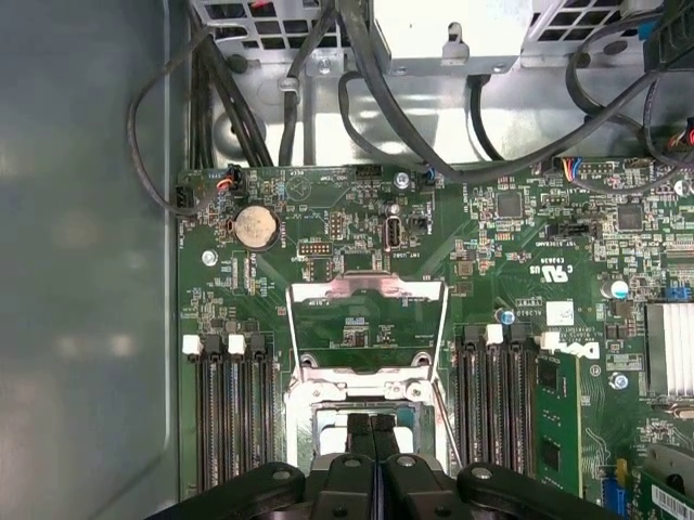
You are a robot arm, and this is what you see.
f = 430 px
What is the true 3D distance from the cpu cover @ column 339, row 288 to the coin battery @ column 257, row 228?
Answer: About 48 millimeters
